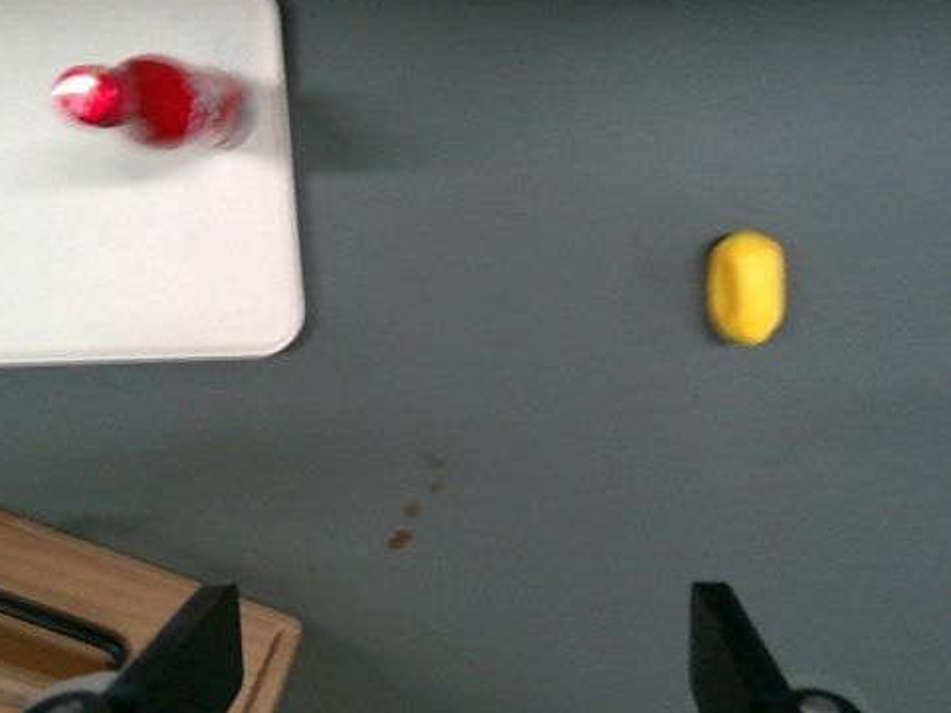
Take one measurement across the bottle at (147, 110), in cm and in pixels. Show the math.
True size ≈ 4.5 cm
Endpoints: (140, 141), (161, 58)
Size in pixels = √((161 − 140)² + (141 − 58)²) = 86 px
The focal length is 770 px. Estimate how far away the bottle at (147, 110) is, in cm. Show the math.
Depth = focal length × true size / size in pixels = 770 × 4.5 / 86 = 40.3 cm
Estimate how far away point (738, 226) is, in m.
0.566
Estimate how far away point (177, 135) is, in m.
0.417
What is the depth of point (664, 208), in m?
0.560
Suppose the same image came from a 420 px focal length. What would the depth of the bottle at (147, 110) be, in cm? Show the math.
Depth = focal length × true size / size in pixels = 420 × 4.5 / 86 = 22.0 cm
